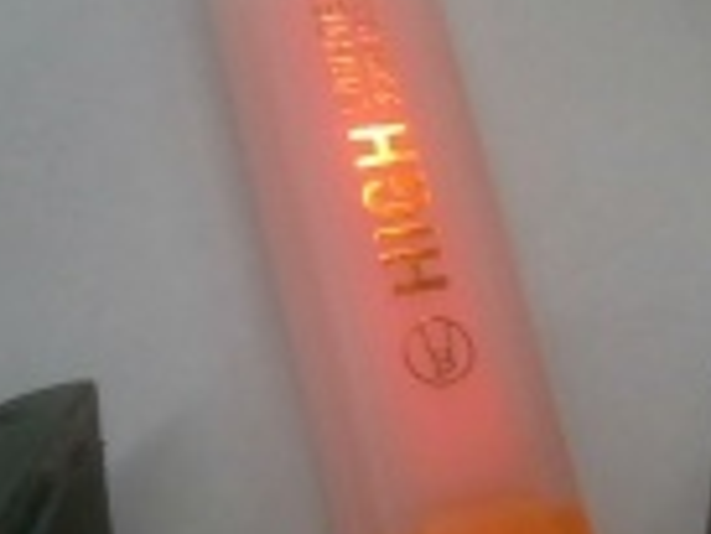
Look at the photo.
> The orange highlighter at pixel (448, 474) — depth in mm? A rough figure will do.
about 107 millimetres
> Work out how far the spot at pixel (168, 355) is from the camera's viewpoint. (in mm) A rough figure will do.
about 120 millimetres
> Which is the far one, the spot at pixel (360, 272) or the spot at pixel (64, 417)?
the spot at pixel (360, 272)
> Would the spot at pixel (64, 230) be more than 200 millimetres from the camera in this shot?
no
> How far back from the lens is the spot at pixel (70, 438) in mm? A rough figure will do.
about 84 millimetres
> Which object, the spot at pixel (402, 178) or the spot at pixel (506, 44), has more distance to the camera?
the spot at pixel (506, 44)
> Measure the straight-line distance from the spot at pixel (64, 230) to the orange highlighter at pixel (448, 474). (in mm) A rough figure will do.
about 50 millimetres
